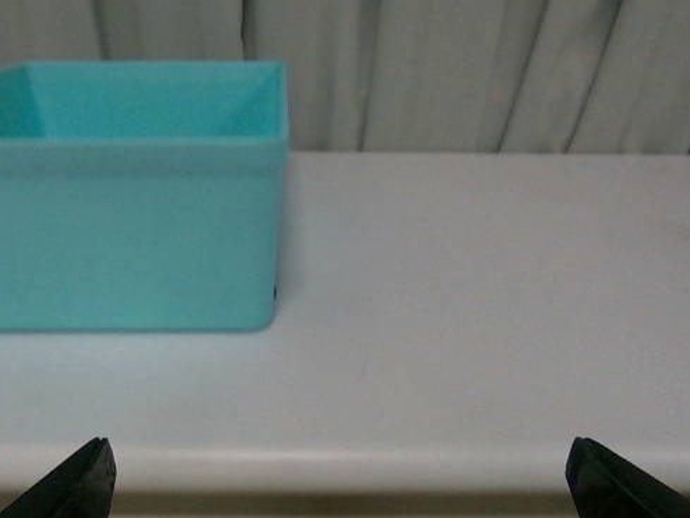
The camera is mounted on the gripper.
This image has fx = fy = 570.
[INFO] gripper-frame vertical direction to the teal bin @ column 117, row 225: down
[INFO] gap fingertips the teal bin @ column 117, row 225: 21.8 centimeters
